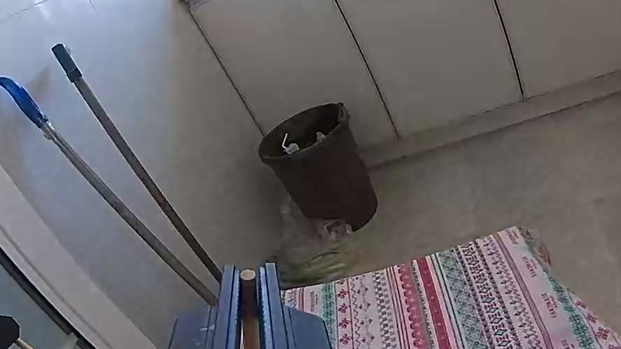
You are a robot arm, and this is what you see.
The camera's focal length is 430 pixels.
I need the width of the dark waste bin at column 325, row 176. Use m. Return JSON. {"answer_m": 0.210}
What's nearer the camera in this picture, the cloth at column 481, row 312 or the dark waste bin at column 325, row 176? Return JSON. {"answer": "cloth"}
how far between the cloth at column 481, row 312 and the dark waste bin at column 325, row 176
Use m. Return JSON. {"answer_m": 0.633}
